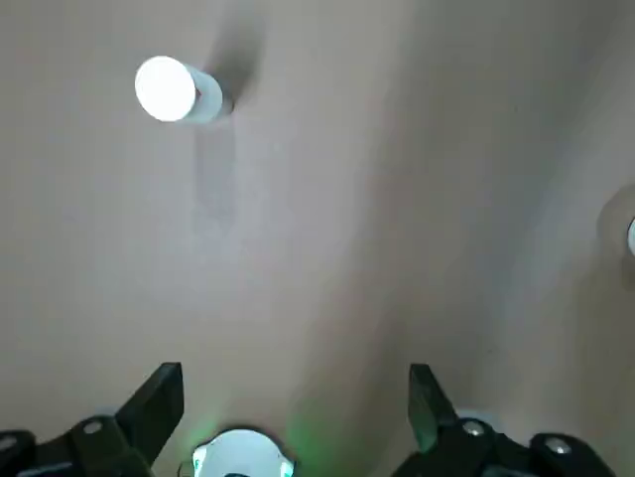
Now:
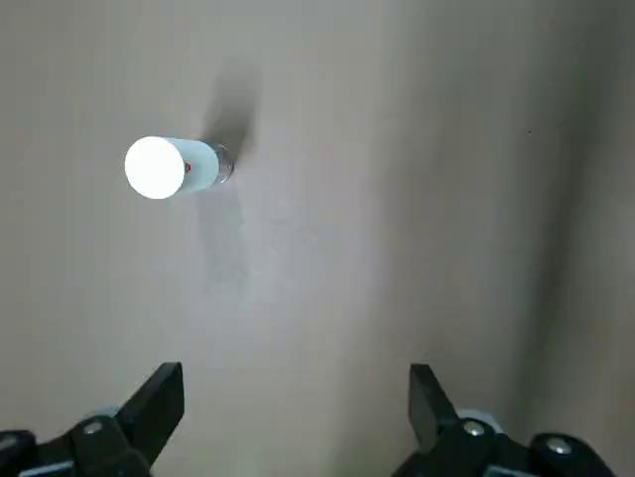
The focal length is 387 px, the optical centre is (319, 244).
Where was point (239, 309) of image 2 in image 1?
[225, 244]
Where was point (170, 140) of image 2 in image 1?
[182, 63]
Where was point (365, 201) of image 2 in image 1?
[356, 153]
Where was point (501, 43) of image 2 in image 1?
[501, 17]
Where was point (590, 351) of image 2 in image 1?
[537, 314]
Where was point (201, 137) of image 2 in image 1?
[207, 71]
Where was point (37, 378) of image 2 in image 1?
[19, 292]
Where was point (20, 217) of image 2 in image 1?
[11, 128]
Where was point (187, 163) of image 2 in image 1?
[197, 89]
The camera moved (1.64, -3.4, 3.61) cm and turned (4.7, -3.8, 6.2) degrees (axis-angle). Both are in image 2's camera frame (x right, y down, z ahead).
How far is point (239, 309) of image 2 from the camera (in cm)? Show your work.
Match in image 1: (225, 244)
Lens distortion: small
With the camera's turn undone = (225, 244) rotated by (-4.7, 3.8, -6.2) degrees = (254, 284)
Shift in y = 284 - 309 = -25 px
Pixels from centre = 284 - 244 = 40 px
Depth = (focal length * move down - pixels from centre * move ahead) / shift = (387 * (-3.4) - 40 * 3.61) / (-25) = (-1315.8 - 144.4) / (-25) = -1460.2 / (-25) = 58.4 cm
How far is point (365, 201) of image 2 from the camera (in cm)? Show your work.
Match in image 1: (356, 153)
Lens distortion: small
With the camera's turn undone = (356, 153) rotated by (-4.7, 3.8, -6.2) degrees = (373, 181)
Shift in y = 181 - 201 = -20 px
Pixels from centre = 181 - 244 = -63 px
Depth = (focal length * move down - pixels from centre * move ahead) / shift = (387 * (-3.4) - (-63) * 3.61) / (-20) = (-1315.8 - (-227.43)) / (-20) = -1088.37 / (-20) = 54.4 cm
